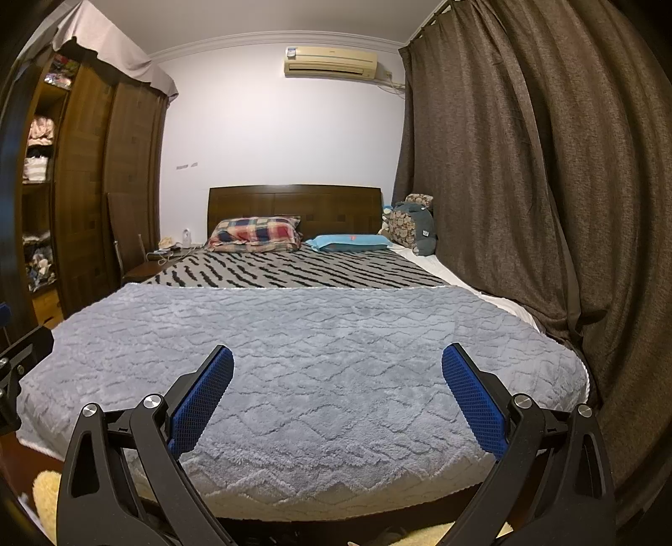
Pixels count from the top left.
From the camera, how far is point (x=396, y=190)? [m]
2.166
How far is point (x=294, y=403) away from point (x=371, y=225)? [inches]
76.5
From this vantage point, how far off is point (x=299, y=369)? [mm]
467
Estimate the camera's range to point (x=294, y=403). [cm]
37.2
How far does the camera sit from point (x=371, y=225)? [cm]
216.6
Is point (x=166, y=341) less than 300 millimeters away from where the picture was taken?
No.
